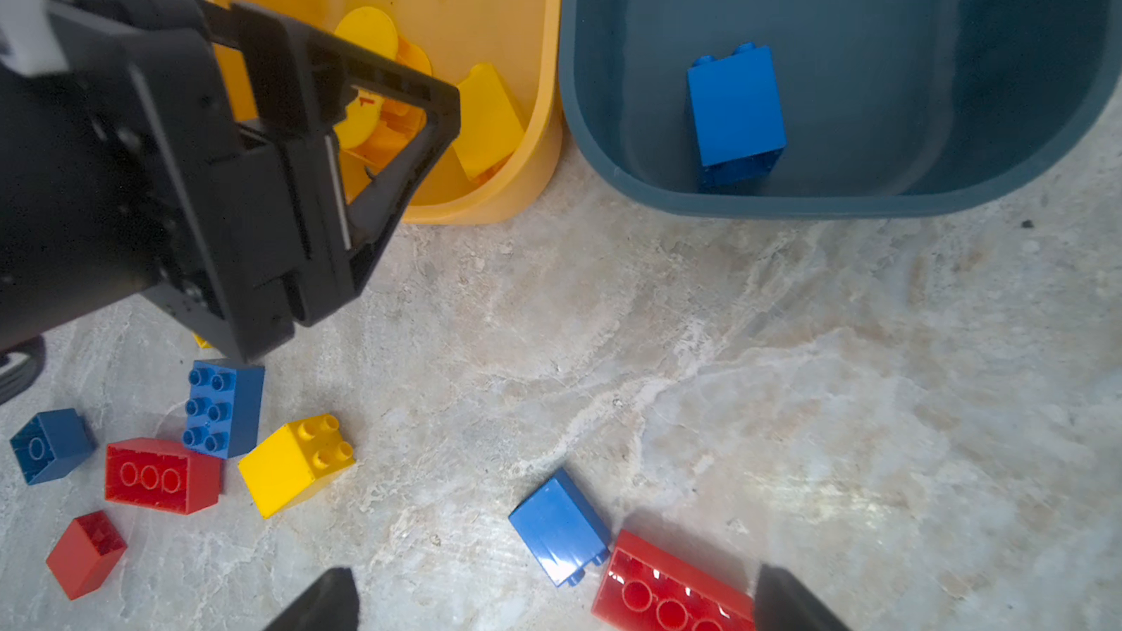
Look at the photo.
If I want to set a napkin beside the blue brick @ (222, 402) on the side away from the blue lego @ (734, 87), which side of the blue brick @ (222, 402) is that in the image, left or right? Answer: left
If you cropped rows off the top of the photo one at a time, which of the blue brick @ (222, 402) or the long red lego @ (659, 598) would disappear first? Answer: the blue brick
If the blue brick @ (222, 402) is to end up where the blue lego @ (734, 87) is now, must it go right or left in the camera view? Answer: right
